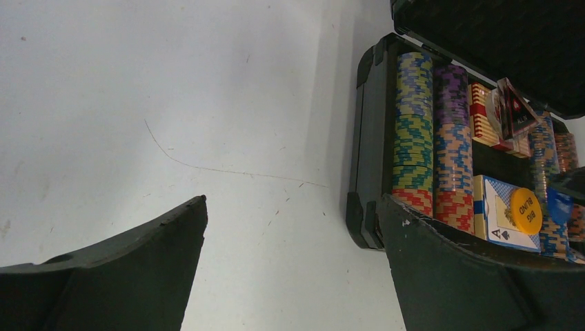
**Question:** In this image, is the thin round orange button at x=525, y=206 less than 62 centimeters from the tips of the fingers?
[A] No [B] Yes
**Answer:** [B] Yes

